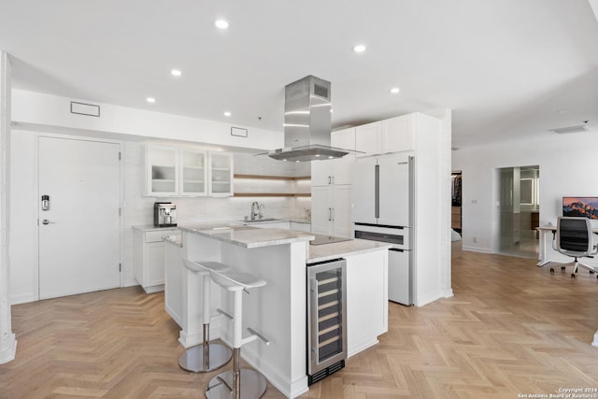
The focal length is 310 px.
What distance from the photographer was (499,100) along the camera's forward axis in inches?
151

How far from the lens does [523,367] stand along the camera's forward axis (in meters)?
2.41

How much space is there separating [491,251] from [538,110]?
3.84 meters

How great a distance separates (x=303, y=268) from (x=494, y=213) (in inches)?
258

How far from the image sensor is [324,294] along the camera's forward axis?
2320 mm

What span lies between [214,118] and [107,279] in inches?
110

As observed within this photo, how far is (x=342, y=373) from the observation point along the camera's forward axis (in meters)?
2.36

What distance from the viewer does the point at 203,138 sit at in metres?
4.73

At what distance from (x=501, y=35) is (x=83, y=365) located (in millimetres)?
4061

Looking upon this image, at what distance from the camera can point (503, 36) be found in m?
2.33

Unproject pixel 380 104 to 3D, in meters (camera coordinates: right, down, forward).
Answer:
(1.04, -1.21, 3.97)

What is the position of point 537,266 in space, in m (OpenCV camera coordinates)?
(4.44, 1.25, 5.83)

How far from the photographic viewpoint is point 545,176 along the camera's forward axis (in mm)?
6250

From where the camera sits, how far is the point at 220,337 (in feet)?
9.72

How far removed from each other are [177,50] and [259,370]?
2.61m

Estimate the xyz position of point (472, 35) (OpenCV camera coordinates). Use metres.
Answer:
(1.27, -1.20, 2.29)

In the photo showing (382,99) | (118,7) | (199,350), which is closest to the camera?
(118,7)

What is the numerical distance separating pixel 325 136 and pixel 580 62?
2.34 metres

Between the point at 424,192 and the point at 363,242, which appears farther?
the point at 424,192

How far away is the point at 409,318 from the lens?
3.42 meters

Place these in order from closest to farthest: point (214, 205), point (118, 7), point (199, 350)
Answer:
point (118, 7) < point (199, 350) < point (214, 205)

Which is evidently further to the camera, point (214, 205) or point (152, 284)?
point (214, 205)

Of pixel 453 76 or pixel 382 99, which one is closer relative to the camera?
pixel 453 76
